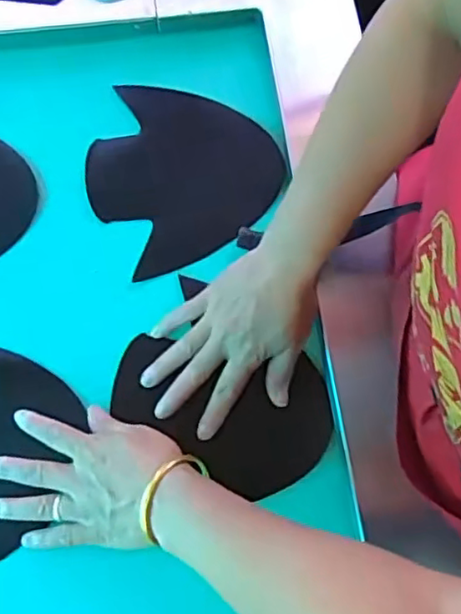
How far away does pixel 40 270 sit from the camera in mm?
552

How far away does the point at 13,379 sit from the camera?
529 mm

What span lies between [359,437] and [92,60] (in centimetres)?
47.6

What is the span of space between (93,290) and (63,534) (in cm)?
20.0

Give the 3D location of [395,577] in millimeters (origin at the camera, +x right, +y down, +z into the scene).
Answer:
(82, 134, 315)

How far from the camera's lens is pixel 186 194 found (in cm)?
59.1

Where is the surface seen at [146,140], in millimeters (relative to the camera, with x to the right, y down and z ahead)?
(-82, -165, 584)

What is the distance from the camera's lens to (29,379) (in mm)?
530

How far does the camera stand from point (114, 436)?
0.482 m

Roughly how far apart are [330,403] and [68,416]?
0.719ft

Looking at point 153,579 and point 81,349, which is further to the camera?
point 81,349

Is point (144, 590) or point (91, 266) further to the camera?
point (91, 266)

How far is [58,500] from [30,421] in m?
0.070

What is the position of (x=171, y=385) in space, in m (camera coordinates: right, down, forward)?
(-0.049, 0.064, 0.517)

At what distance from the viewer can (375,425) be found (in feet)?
1.976

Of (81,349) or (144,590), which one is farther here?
(81,349)

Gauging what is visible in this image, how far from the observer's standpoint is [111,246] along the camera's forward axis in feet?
1.829

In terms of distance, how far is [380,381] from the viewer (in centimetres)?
60.4

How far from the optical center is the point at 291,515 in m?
0.504

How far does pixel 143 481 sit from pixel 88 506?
0.056m

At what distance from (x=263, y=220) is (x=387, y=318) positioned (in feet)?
0.527
